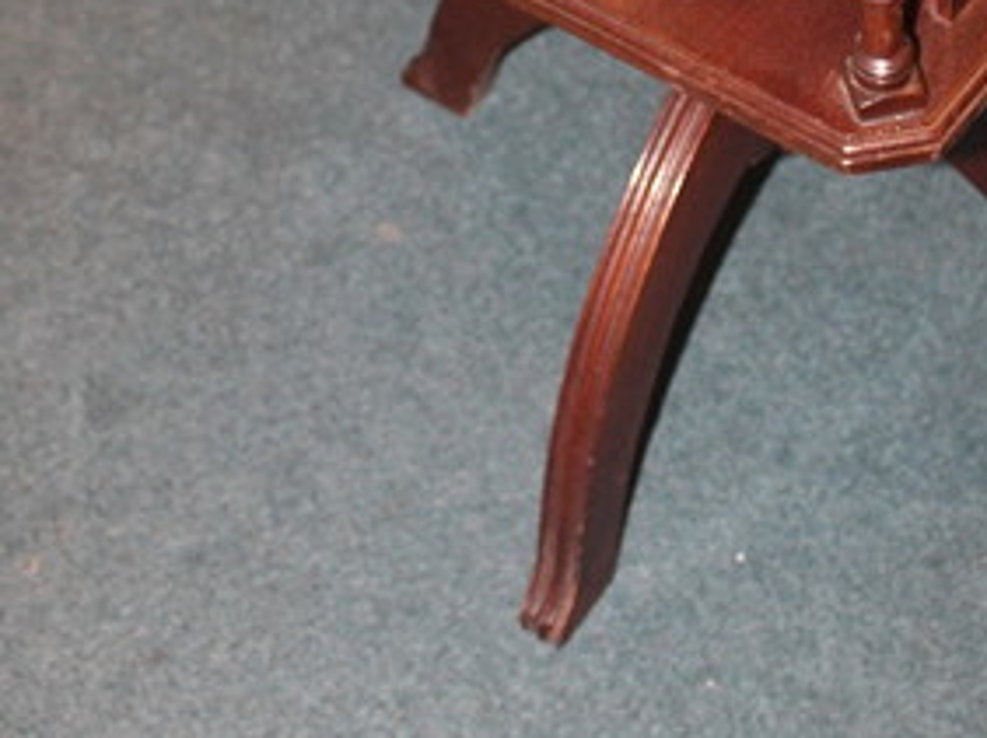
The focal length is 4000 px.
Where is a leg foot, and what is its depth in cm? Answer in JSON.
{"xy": [628, 351], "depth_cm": 173.1}
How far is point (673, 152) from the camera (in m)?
1.699
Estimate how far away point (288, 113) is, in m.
2.048
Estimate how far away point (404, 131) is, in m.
2.039
